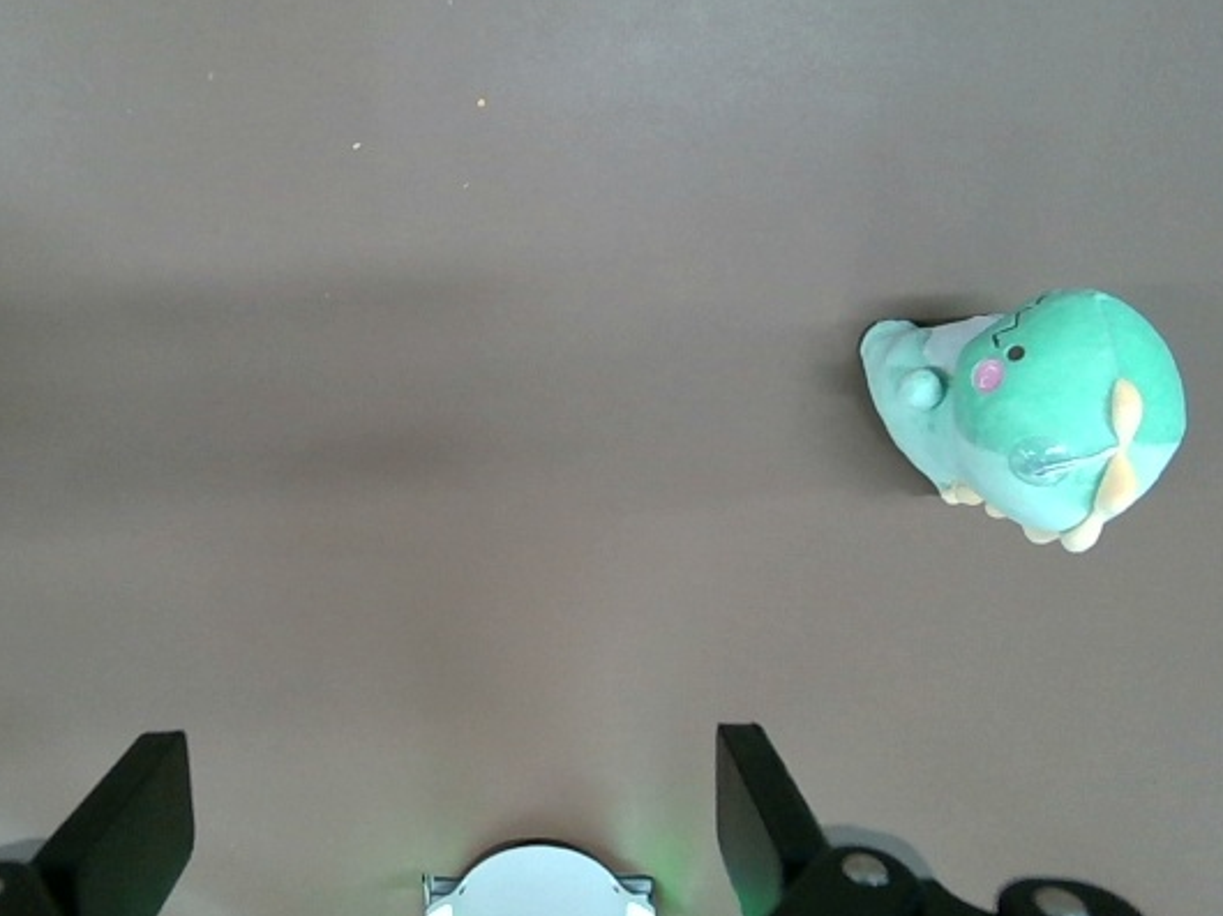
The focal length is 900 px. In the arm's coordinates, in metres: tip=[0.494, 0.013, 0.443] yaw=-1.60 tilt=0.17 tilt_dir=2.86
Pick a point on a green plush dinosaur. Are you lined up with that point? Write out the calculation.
Green plush dinosaur: at (1039, 414)
Where the gripper would land: (519, 320)
Error right in the picture ~ 0.259 m
Error up in the picture ~ -0.017 m
Picture right, in the arm's axes = (cos(yaw), sin(yaw)) = (cos(-1.60), sin(-1.60)) = (-0.029, -1.000)
Picture up, in the arm's axes = (-sin(yaw), cos(yaw)) = (1.000, -0.029)
Move = error right * picture right + error up * picture up = 0.259 * (-0.029, -1.000) + (-0.017) * (1.000, -0.029) = (-0.025, -0.259) m
Goal = tip + move = (0.494, 0.013) + (-0.025, -0.259) = (0.469, -0.246) m
Length of the move = sqrt((-0.025)**2 + (-0.259)**2) = 0.260 m
Lined up (within 0.02 m)? 0.260 >= 0.02, so no
